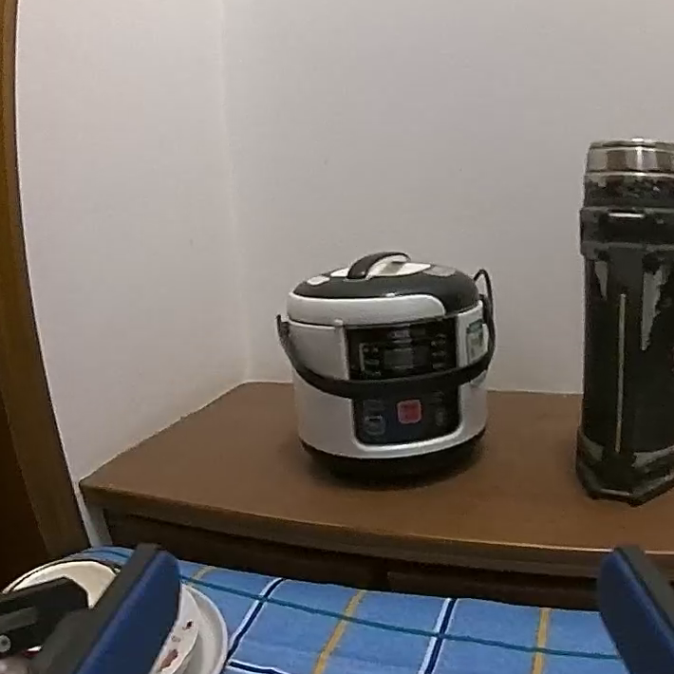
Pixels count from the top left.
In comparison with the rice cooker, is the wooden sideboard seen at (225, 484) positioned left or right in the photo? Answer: left
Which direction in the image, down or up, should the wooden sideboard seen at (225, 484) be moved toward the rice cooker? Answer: up
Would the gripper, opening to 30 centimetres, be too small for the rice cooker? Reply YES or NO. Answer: NO
